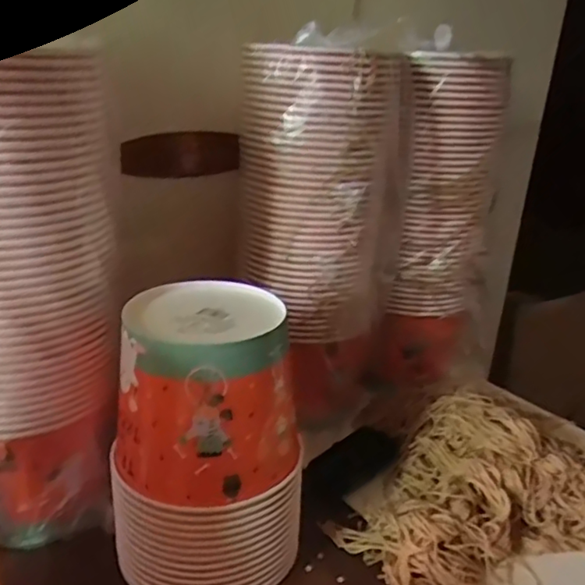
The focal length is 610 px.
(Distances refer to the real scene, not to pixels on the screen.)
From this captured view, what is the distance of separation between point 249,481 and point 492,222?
2.843ft

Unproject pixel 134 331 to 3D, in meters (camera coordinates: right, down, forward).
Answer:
(-0.120, 0.030, 0.460)

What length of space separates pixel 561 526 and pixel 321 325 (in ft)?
1.032

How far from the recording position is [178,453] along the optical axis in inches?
17.87

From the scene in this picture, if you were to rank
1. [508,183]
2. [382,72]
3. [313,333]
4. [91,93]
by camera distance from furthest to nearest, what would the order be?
1. [508,183]
2. [313,333]
3. [382,72]
4. [91,93]

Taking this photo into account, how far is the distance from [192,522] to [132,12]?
85.6cm

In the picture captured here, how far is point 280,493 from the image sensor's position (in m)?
0.496

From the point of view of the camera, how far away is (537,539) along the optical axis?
0.593 metres

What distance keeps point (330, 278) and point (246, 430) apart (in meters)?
0.230

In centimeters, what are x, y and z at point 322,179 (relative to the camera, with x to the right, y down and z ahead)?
(3.0, -11.3, 60.7)

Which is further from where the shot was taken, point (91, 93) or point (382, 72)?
point (382, 72)

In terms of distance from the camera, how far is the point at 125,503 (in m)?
0.498

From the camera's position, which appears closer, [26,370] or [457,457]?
[26,370]

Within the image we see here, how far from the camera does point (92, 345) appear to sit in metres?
0.520

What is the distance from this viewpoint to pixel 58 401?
20.04 inches

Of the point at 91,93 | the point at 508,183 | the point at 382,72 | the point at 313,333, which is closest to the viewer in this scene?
the point at 91,93

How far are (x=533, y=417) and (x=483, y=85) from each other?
1.372ft

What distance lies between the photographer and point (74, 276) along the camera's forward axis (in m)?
0.481

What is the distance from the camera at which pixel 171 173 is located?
0.706 metres

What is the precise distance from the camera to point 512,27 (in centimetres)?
106.1

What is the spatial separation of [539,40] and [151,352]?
877 mm

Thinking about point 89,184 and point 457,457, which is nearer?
point 89,184

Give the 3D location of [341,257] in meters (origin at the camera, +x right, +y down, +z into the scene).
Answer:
(0.052, -0.038, 0.642)
